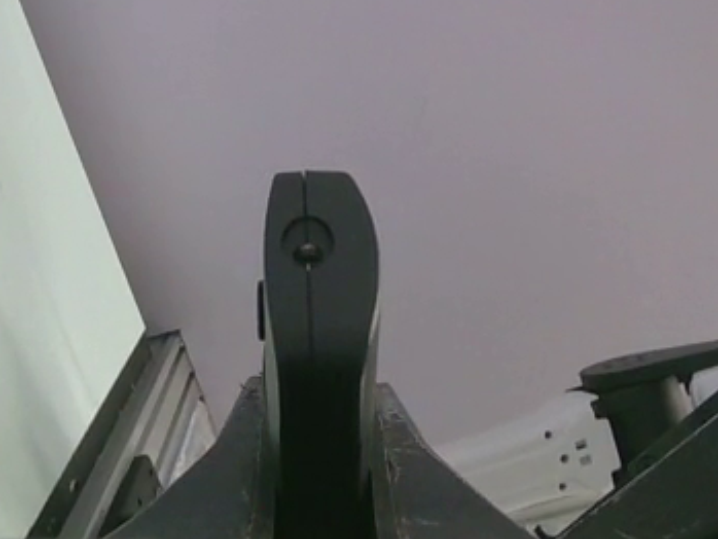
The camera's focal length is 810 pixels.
How far from the camera would you say the spot at <93, 342> is? Use inches. -> It's 24.1 in away.
Which is farther out, the spot at <447, 317> or the spot at <140, 437>? -> The spot at <447, 317>, I'd say.
The spot at <525, 112> is how far from the camera? Use inches. -> The depth is 29.9 in.
Pick the nearer of the spot at <56, 200> and the spot at <418, 79>. -> The spot at <56, 200> is nearer the lens.
